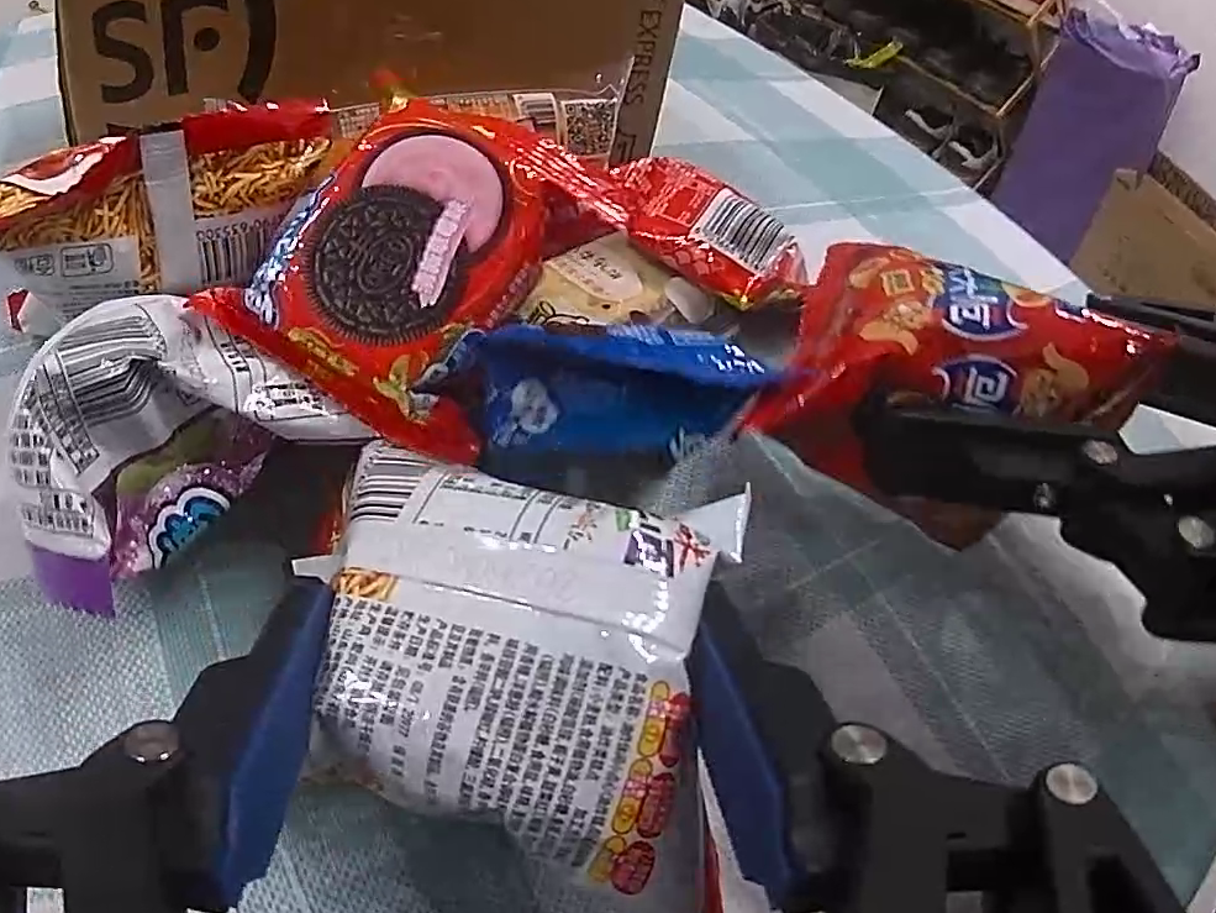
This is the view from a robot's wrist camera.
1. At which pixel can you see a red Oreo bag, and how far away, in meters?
(405,255), 0.142 m
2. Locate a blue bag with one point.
(603,391)
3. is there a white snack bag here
Yes
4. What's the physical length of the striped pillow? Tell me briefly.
This photo doesn't show any striped pillow.
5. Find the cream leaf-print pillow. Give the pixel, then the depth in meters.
I can't tell, because I don't see any cream leaf-print pillow.
